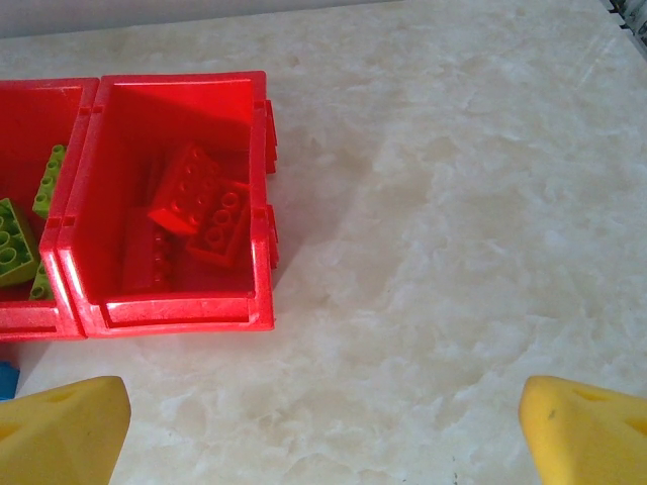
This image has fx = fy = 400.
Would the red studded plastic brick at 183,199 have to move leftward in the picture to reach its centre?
No.
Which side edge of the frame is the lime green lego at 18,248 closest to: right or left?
Left.
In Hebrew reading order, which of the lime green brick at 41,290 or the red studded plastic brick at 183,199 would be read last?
The lime green brick.
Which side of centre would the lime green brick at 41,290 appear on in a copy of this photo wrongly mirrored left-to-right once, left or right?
Right.
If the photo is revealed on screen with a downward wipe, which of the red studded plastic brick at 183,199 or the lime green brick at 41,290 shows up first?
The red studded plastic brick.
